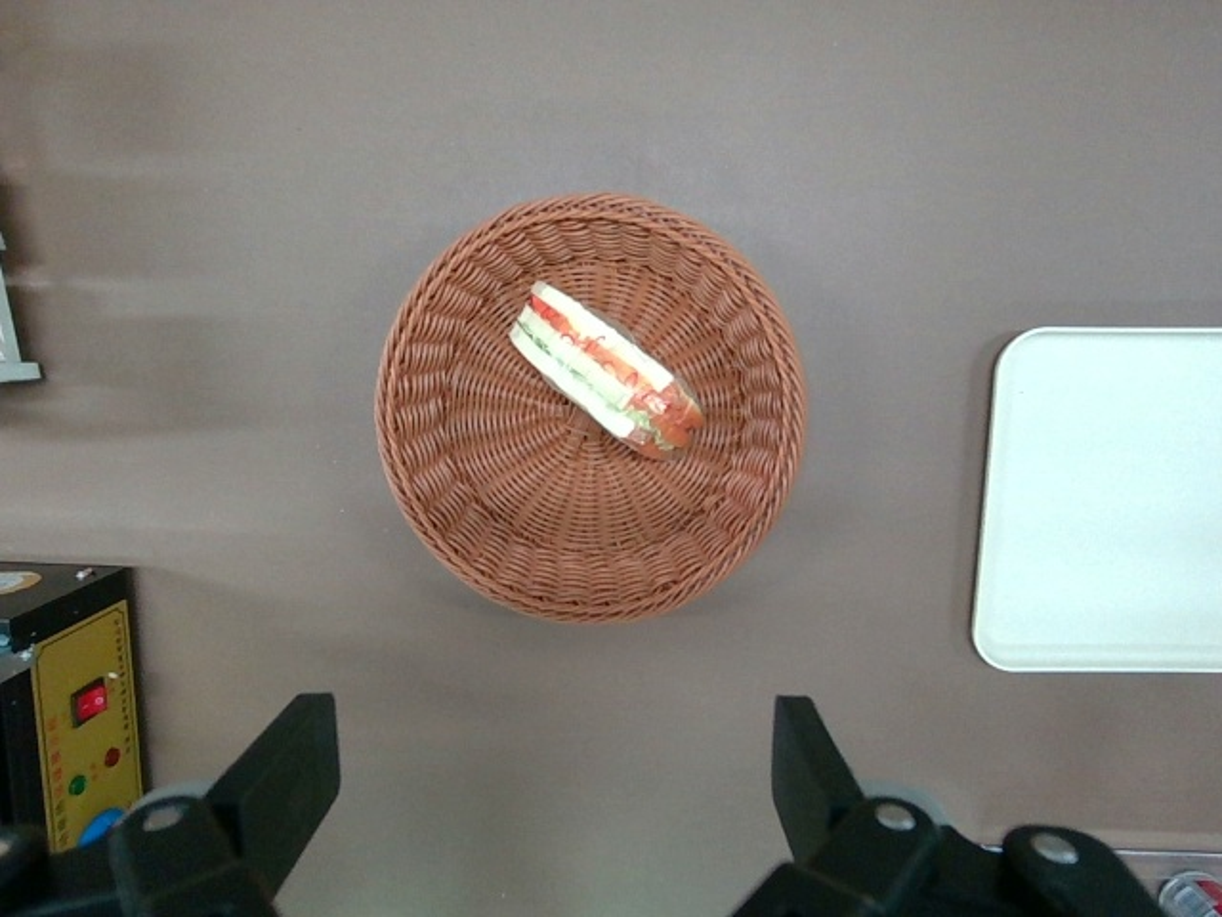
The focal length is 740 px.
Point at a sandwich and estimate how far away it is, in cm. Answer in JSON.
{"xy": [600, 369], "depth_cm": 44.8}
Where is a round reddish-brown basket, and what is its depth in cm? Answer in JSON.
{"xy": [442, 499], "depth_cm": 53.8}
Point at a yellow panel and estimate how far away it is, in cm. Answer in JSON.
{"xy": [67, 707], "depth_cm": 51.7}
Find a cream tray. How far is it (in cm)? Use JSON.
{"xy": [1110, 499], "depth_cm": 56.1}
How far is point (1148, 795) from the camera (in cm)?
60.2
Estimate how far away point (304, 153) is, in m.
0.53
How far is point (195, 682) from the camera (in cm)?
60.3
